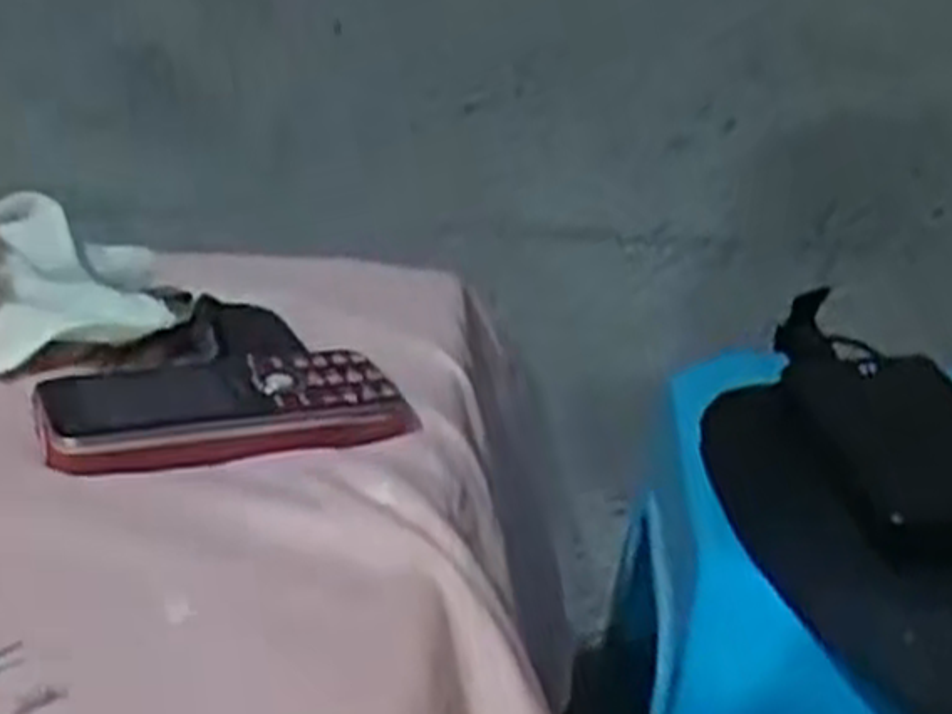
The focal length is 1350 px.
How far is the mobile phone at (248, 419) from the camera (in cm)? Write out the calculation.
Edges: (37, 431), (398, 387)
Real size parallel to the image plane ≈ 12.3 cm
Apparent size = √((398 − 37)² + (431 − 387)²) = 364 px
Distance from the camera = focal length × real size / apparent size = 1350 × 12.3 / 364 = 45.6 cm
